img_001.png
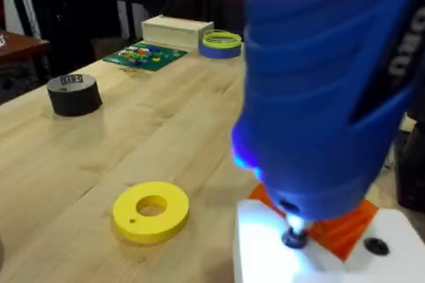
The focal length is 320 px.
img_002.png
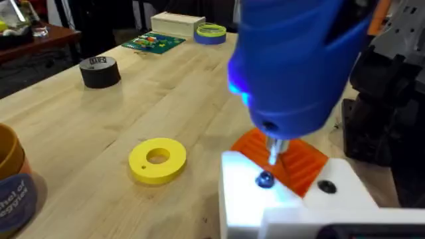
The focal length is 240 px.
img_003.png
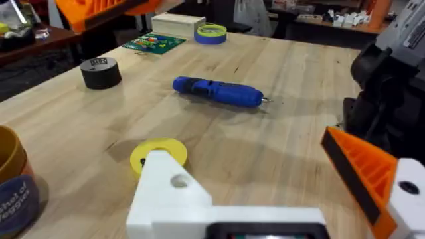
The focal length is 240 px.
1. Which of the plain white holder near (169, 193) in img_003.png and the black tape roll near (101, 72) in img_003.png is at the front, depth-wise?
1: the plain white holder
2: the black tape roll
1
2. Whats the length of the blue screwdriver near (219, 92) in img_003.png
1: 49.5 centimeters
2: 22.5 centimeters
2
